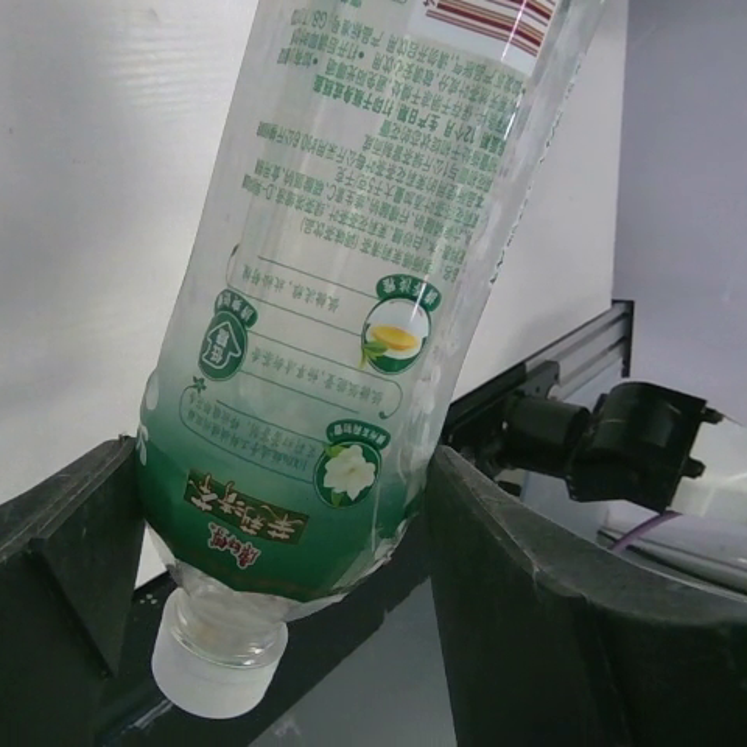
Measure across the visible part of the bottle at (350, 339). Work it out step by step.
True size: about 5.2 cm
Edges: (186, 279), (455, 378)
Apparent size = sqrt((455 - 186)^2 + (378 - 279)^2) = 287 px
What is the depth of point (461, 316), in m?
0.12
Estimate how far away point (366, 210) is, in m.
0.11
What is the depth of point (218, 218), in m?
0.12
